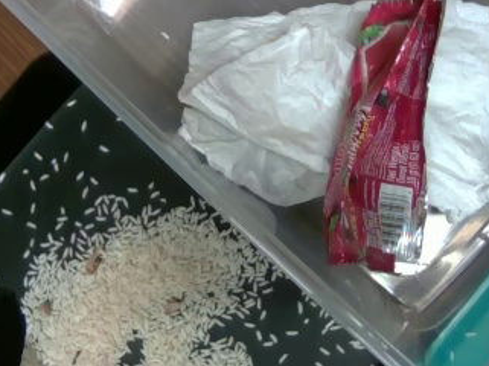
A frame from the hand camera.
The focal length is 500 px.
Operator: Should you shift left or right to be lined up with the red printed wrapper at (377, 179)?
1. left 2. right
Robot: 2. right
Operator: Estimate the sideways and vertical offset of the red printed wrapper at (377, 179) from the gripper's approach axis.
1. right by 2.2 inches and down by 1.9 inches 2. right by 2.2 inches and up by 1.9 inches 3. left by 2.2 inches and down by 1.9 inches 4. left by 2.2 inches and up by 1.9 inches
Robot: 1. right by 2.2 inches and down by 1.9 inches
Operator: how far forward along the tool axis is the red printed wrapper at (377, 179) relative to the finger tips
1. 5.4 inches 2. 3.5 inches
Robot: 1. 5.4 inches
